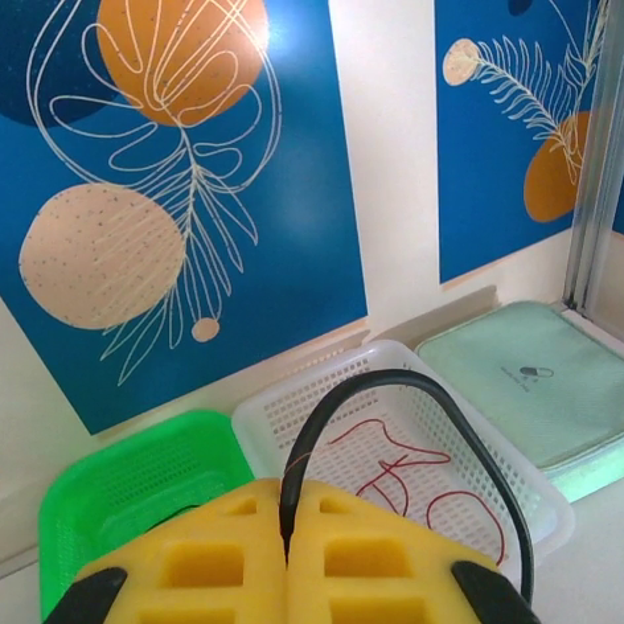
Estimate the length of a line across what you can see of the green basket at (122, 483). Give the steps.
Real size ≈ 26.7 cm
Edges: (39, 553), (232, 426)
Size in the image = √((232 − 39)² + (553 − 426)²) = 231 px
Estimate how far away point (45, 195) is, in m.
0.508
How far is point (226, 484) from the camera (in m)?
0.719
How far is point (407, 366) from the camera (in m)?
0.707
